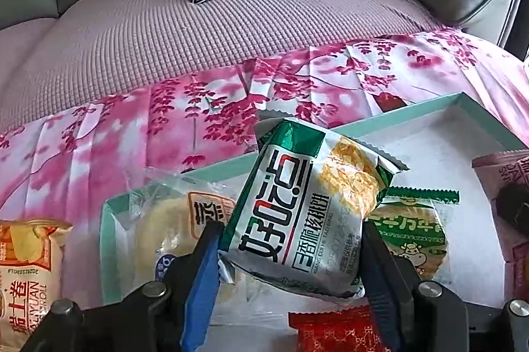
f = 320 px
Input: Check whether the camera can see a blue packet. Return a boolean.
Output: False
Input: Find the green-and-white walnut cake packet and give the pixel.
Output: column 316, row 206
